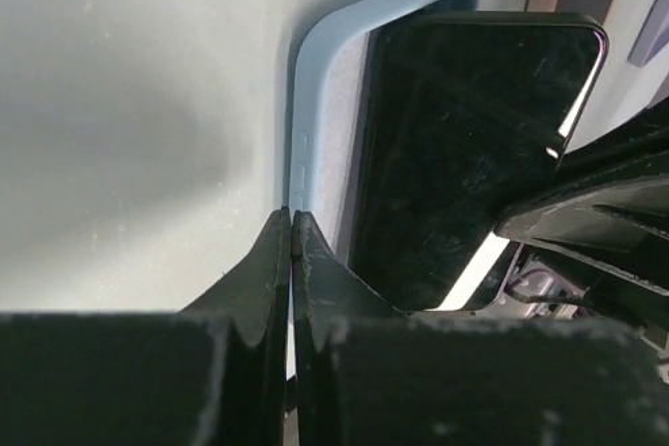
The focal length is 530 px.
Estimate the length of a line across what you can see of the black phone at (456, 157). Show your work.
Physical size ~ 7.3 cm
Endpoints: (360, 146), (554, 170)
Apparent size = sqrt((554 - 360)**2 + (170 - 146)**2) = 195 px
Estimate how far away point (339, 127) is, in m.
0.178
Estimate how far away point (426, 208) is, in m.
0.205
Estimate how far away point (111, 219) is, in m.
0.133
